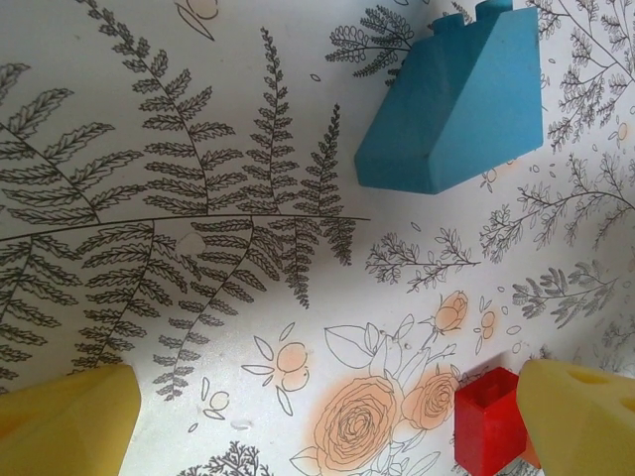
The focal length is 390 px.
If a robot cleared objects in order of distance from the camera, farthest first, would the light blue lego located at (459, 113) be cleared before the red lego located at (490, 433)? Return JSON. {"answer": "no"}
Were both items moved onto the same ray from the camera without changing their distances, which would be the occluded one, the light blue lego located at (459, 113) or the red lego located at (490, 433)? Return JSON. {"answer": "the red lego"}
